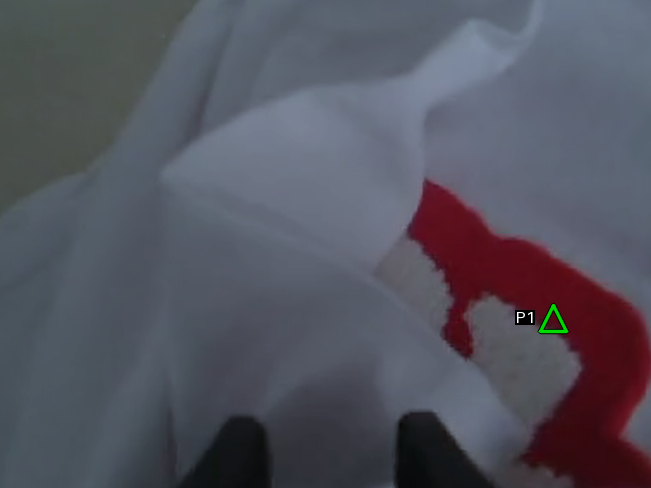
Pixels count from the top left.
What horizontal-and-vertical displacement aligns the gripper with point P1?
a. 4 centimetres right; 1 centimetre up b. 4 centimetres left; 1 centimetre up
a. 4 centimetres right; 1 centimetre up
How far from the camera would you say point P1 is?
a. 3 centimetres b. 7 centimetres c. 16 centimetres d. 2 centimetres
c. 16 centimetres
